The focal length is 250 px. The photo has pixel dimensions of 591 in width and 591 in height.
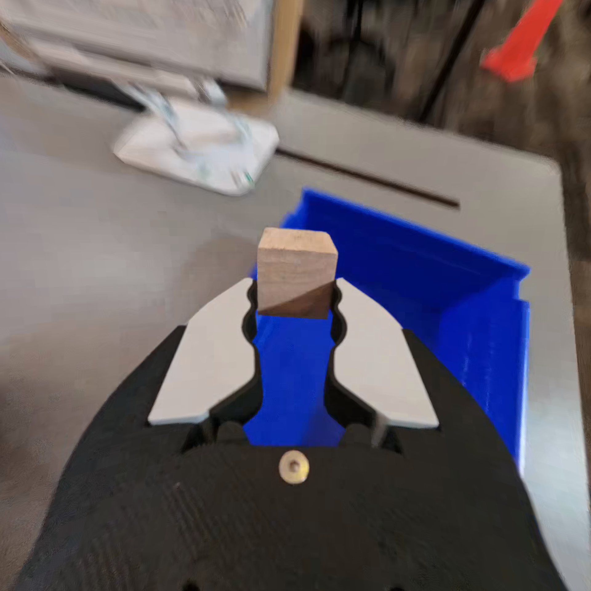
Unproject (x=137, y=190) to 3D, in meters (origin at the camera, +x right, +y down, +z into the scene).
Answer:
(-0.231, -0.152, 0.362)

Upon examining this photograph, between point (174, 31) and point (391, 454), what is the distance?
34.0 cm

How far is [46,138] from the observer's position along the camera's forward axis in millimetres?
396

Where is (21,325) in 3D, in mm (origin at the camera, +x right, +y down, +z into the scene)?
(-302, 33, 273)

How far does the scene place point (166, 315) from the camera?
0.939 ft

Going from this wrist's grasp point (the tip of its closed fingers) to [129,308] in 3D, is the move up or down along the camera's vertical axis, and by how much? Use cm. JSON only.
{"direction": "down", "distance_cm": 2.2}

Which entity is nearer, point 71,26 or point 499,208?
point 71,26

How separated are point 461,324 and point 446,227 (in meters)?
0.170

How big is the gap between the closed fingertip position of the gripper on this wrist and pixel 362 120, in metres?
0.461

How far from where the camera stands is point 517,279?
0.711 ft

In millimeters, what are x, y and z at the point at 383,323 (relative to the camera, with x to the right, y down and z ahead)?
(35, 11, 97)

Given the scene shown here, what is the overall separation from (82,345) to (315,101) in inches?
21.39

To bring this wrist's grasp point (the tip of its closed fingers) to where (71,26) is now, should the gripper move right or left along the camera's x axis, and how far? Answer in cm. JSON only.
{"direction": "left", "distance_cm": 21.3}

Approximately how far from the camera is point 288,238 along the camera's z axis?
128 mm

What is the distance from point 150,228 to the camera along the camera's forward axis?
1.099 feet

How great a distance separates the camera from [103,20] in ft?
0.745

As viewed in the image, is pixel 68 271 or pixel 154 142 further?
pixel 154 142

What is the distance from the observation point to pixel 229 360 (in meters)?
0.079

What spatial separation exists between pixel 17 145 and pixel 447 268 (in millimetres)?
634

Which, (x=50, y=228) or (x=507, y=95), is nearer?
(x=50, y=228)

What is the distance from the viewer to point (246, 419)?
7.6 centimetres

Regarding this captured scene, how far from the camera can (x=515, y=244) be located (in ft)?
1.153

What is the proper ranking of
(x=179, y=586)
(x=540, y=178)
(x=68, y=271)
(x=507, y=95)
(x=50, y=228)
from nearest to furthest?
(x=179, y=586), (x=68, y=271), (x=50, y=228), (x=540, y=178), (x=507, y=95)

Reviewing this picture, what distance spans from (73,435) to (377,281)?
35.2 centimetres

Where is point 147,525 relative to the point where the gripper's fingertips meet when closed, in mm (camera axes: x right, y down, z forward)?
(-25, 46, -103)

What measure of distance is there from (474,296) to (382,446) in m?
0.254

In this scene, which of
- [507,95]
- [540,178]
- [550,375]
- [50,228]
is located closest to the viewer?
[550,375]
